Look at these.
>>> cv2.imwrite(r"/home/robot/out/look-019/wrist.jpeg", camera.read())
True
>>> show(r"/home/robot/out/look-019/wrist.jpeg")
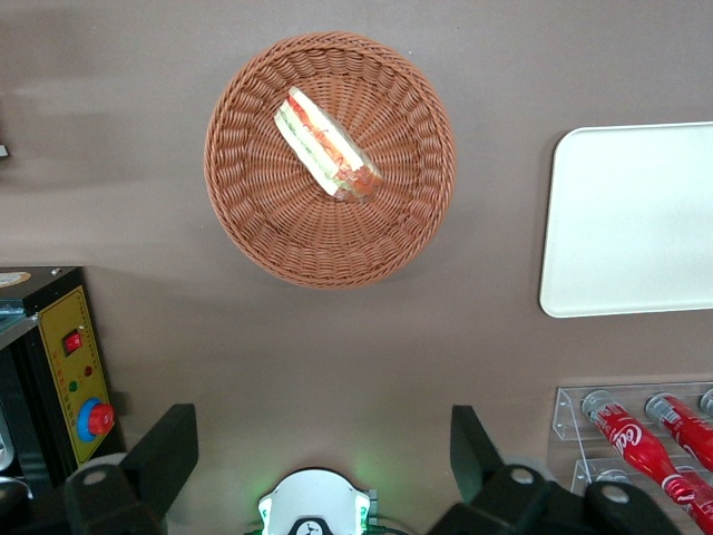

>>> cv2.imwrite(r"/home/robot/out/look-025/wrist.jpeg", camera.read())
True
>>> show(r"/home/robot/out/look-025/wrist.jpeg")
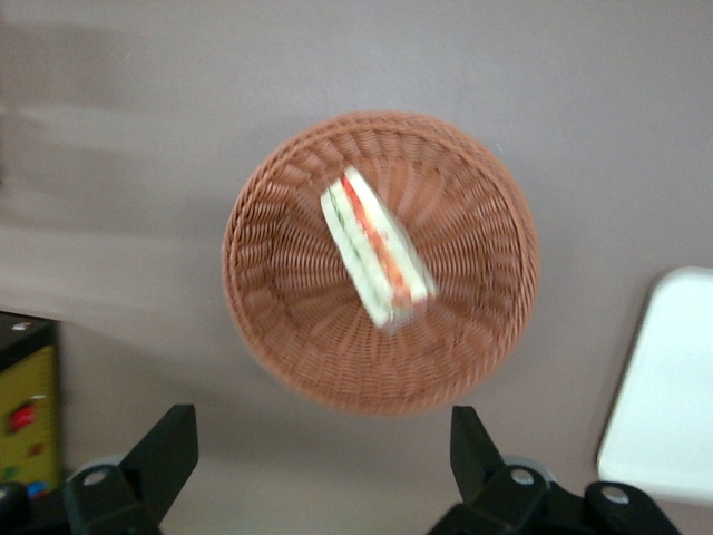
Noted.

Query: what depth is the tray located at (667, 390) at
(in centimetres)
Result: 48.1 cm
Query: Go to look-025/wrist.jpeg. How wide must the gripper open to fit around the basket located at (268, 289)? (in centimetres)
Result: 28.8 cm
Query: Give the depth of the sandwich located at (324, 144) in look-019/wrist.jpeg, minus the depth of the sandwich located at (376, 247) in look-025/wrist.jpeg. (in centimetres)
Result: 10.0 cm
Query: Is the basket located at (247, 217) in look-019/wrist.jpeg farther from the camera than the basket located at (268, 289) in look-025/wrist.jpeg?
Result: yes
